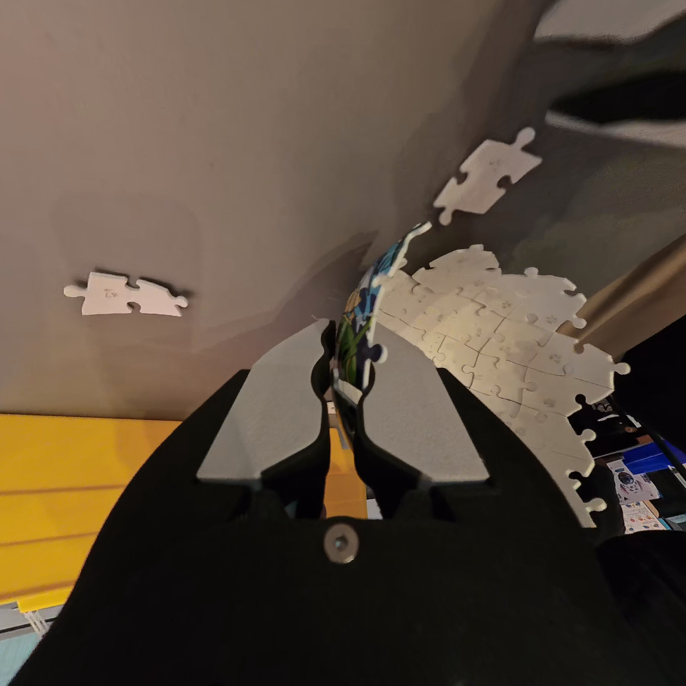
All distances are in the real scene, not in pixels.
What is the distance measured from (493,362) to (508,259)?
0.063 m

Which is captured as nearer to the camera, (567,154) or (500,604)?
(500,604)

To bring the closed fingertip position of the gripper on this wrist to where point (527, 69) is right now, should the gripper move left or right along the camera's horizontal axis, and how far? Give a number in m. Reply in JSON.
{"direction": "right", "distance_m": 0.060}

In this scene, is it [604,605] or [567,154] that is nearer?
[604,605]

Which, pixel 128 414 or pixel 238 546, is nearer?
pixel 238 546

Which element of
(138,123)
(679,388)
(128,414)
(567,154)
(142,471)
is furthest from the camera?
(679,388)

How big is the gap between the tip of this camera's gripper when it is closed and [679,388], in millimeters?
322

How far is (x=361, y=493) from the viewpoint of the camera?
0.283 m

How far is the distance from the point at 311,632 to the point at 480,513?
1.43 inches

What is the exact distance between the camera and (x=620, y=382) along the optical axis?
1.014 feet

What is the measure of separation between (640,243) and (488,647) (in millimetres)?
227

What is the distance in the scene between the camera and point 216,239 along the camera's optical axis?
0.120 m

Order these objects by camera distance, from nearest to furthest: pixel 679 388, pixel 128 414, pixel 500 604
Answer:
pixel 500 604
pixel 128 414
pixel 679 388

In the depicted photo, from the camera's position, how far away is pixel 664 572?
216 millimetres

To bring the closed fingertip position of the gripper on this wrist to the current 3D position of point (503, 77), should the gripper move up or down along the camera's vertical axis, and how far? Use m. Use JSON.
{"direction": "up", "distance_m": 0.076}

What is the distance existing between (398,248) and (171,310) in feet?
0.369

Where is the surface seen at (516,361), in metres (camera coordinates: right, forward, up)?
(0.106, 0.175, -0.011)

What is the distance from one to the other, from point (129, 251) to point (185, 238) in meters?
0.023

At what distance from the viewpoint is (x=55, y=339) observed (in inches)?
5.80

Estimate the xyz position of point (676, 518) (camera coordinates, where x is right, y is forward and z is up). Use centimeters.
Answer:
(184.1, 158.9, -96.7)

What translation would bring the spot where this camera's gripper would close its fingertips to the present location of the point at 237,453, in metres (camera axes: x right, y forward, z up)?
(-0.025, -0.075, -0.036)

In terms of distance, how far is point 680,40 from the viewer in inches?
3.70

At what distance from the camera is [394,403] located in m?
0.081

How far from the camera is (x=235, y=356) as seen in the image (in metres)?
0.186

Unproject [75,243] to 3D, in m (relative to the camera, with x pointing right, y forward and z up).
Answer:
(-0.104, 0.111, 0.038)

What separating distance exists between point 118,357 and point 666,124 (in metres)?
0.244

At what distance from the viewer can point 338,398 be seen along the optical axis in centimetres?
10.3
